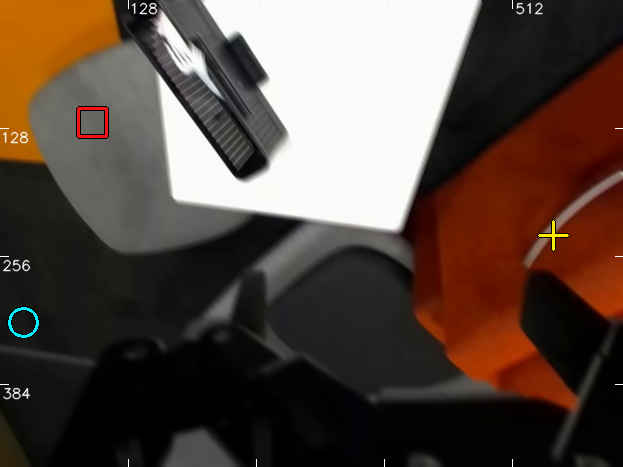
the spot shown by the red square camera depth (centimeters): 109.7
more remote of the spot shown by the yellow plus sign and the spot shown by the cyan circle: spot shown by the cyan circle
